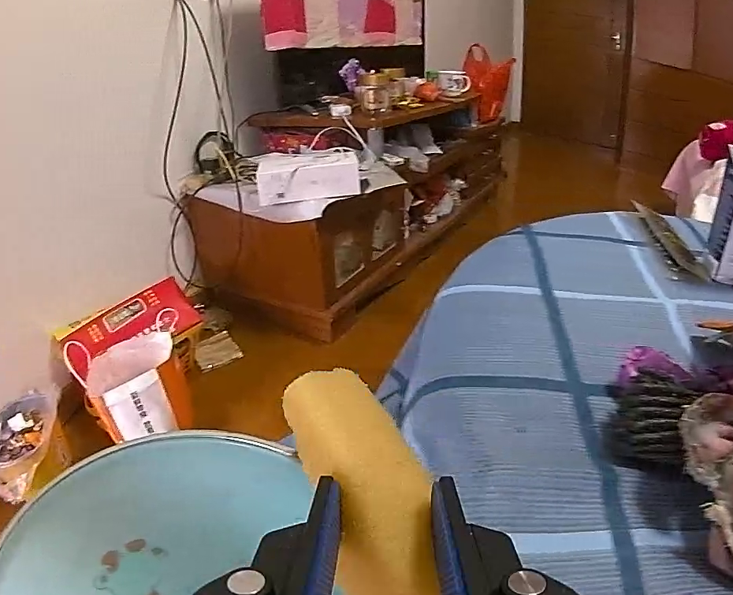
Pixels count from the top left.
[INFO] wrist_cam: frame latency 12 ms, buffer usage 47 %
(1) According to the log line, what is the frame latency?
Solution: 12 ms
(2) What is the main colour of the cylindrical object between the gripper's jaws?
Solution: The cylindrical object is yellow.
(3) How far is point (654,496) from me, looking through this camera in cm? Reply in plain English.
Solution: Seen from the camera, point (654,496) lies at a depth of 18.6 centimeters.
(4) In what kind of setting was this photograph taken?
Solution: It was taken indoors, in a cluttered room of a home.
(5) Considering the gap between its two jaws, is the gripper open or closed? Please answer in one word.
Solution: Open
(6) does the camera sit more than 110 centimeters from point (390,190)
True or false?
Solution: True
